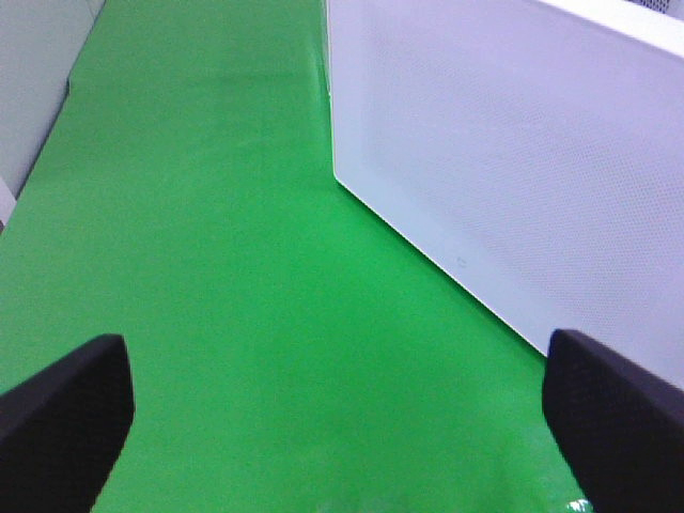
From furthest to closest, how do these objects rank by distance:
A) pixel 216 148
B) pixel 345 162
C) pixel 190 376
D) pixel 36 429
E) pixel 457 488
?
pixel 216 148 > pixel 345 162 > pixel 190 376 > pixel 457 488 > pixel 36 429

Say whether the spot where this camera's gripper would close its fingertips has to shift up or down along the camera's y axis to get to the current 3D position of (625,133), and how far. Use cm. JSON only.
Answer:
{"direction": "up", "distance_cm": 8.3}

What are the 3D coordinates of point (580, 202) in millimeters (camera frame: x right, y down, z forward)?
(144, -18, 317)

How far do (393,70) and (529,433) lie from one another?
285 millimetres

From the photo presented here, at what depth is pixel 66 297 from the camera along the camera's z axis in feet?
1.573

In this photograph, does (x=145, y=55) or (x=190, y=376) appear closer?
(x=190, y=376)

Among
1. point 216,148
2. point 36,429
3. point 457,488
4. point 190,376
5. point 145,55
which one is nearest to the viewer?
point 36,429

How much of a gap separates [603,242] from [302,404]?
24.0 cm

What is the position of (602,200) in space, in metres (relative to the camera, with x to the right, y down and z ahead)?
(0.149, -0.019, 0.303)

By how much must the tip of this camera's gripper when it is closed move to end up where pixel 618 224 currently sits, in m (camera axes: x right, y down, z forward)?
(0.158, -0.036, 0.181)

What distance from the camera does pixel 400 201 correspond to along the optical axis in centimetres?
48.2

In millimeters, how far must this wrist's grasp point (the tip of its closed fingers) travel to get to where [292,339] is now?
329

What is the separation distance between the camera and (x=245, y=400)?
0.407 metres

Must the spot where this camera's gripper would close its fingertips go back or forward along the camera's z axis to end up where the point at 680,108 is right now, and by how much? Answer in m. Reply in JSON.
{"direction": "forward", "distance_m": 0.124}

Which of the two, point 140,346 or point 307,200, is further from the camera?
point 307,200

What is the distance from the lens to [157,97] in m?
0.700

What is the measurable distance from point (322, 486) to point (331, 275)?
0.184 m

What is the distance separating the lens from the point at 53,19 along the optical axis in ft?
2.370

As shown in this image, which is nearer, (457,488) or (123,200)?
(457,488)

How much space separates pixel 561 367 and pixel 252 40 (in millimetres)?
780

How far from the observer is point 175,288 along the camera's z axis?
1.587ft

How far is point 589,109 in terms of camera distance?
0.283 m

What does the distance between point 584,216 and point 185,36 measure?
69.0 cm

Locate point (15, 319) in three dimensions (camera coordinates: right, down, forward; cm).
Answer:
(-28.3, 7.5, 46.5)

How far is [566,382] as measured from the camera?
0.364 feet

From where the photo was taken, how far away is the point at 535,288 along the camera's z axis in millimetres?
386

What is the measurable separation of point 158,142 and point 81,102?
0.500 feet
